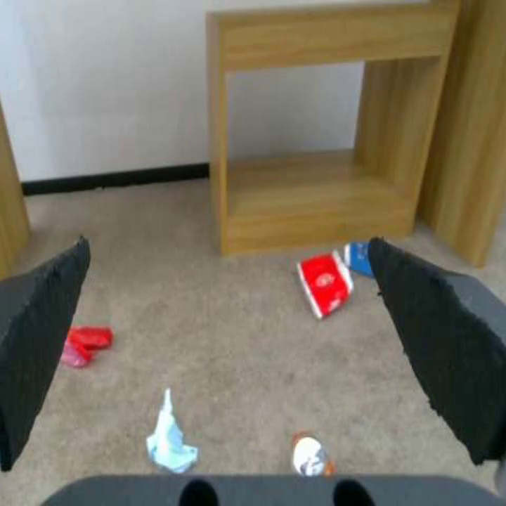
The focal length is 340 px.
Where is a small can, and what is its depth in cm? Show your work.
Location: (311, 461)
Endpoints: (292, 453), (327, 453)
Apparent span = 327 - 292 = 35 px
True span ≈ 5.2 cm
Distance from the camera = focal length · true span / apparent span = 340 · 5.2 / 35 = 50.5 cm
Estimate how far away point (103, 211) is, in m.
1.23
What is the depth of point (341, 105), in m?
1.34
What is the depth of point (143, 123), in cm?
131.5
